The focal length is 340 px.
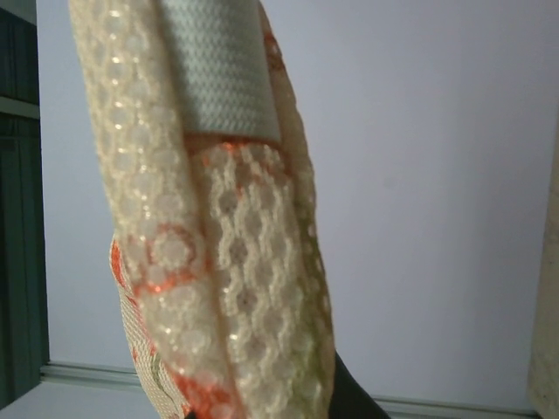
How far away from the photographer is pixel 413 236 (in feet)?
1.961

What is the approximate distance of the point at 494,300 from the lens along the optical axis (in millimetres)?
595

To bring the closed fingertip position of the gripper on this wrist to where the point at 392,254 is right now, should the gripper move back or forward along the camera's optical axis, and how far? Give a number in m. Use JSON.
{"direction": "forward", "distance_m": 0.509}

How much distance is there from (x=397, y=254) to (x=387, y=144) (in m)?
0.194

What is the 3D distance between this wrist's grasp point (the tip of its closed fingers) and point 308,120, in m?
0.536

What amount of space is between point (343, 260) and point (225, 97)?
22.41 inches

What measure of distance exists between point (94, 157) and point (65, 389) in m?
0.482

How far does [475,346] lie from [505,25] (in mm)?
549

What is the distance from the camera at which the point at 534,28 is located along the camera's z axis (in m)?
0.545

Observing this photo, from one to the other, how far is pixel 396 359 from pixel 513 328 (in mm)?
209

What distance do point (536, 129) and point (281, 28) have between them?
46.0cm

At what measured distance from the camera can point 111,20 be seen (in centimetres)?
6.4

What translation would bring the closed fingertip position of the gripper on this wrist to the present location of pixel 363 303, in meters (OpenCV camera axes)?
(0.149, 0.134, 0.523)

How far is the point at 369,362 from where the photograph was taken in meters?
0.629

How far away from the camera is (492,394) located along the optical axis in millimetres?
612

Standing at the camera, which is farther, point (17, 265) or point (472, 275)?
point (17, 265)

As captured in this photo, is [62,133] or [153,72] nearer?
[153,72]

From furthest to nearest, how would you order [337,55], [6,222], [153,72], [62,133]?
[6,222] > [62,133] > [337,55] > [153,72]

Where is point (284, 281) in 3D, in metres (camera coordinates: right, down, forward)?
(0.001, 0.014, 0.069)

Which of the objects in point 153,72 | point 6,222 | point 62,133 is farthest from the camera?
point 6,222

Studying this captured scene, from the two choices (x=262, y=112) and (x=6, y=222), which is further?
(x=6, y=222)

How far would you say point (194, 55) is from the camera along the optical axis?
0.222ft

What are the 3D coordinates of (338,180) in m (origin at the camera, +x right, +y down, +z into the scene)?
(0.101, -0.053, 0.600)

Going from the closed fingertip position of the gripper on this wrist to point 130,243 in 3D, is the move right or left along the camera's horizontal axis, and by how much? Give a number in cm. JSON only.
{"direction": "left", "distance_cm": 2.9}

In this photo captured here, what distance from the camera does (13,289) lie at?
148.4 cm

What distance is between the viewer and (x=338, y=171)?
59.9 centimetres

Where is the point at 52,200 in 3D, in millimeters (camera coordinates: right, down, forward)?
(-456, -21, 676)
